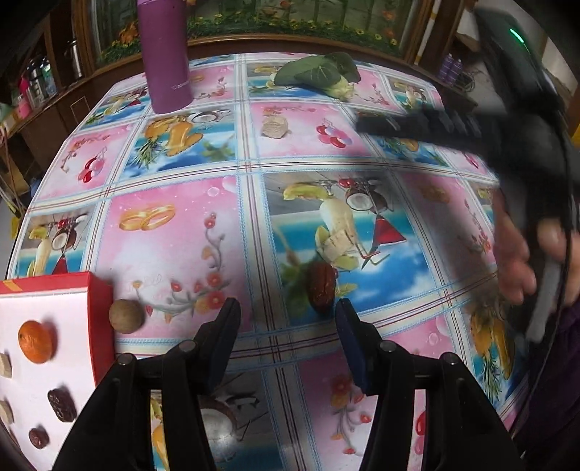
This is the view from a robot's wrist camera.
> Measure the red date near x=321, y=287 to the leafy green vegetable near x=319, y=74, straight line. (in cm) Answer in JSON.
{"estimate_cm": 31.4}
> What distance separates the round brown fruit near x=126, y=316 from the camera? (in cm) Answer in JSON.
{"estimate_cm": 10.2}
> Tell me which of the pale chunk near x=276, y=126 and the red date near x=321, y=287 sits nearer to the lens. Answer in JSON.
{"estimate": "red date"}
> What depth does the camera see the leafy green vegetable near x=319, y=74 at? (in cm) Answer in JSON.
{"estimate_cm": 26.4}
